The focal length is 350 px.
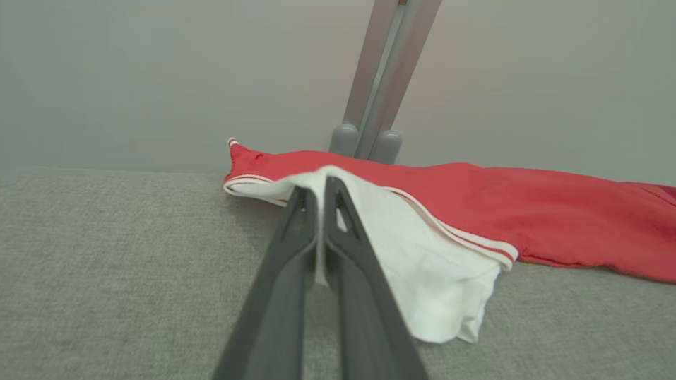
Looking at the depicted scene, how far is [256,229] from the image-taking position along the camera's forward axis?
17.4cm

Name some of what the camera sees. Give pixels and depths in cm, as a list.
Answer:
- red garment [563,216]: 22.6 cm

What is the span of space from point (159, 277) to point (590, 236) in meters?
0.247

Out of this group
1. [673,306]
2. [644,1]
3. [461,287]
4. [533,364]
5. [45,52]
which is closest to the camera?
[533,364]

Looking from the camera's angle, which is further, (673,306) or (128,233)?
(673,306)

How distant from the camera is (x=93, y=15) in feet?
1.134

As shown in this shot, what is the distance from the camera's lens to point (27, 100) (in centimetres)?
39.1

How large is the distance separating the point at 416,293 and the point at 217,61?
1.226 feet

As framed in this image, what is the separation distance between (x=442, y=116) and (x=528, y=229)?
33.9cm

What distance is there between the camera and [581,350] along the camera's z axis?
0.536ft

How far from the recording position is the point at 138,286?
0.438 feet

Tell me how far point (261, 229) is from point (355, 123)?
0.366 metres

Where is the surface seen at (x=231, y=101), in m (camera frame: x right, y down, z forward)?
(-0.144, -0.120, 0.450)

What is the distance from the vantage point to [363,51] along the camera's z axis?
440 mm

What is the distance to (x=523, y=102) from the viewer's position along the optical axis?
53.7 centimetres

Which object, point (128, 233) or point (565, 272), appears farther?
point (565, 272)

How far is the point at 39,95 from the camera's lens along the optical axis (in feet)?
1.280

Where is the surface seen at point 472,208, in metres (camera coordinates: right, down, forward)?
(0.083, 0.011, 0.221)
